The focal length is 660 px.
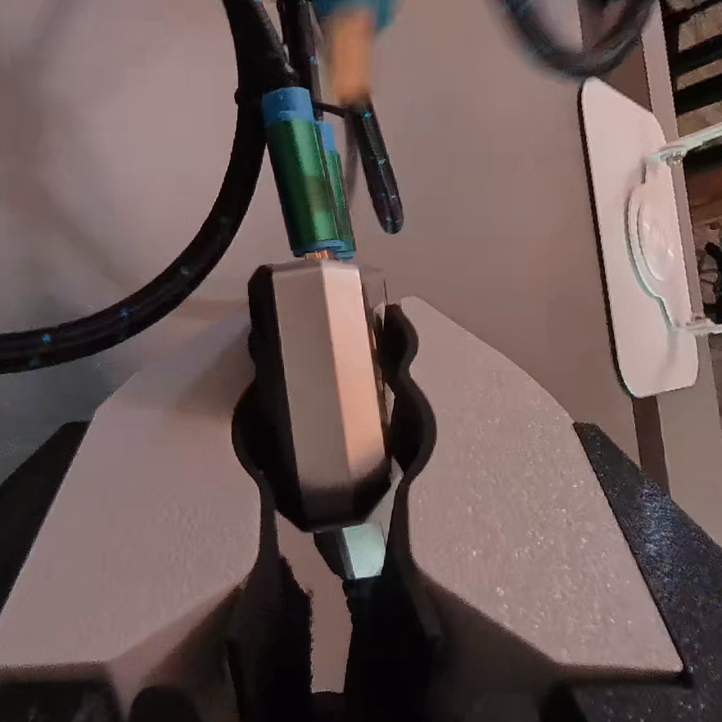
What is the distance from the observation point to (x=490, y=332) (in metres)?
0.339

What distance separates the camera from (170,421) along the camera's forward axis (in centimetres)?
9.3

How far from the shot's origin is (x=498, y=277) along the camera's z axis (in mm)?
351

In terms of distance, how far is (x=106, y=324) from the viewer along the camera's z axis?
12.4 cm

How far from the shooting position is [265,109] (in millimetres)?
119

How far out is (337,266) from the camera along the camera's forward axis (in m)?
0.099

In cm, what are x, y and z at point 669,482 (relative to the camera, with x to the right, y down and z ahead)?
(22.3, 8.8, 49.3)

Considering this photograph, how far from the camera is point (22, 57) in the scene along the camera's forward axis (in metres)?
0.178

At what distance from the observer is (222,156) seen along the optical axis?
8.85 inches

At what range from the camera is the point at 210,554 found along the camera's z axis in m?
0.074
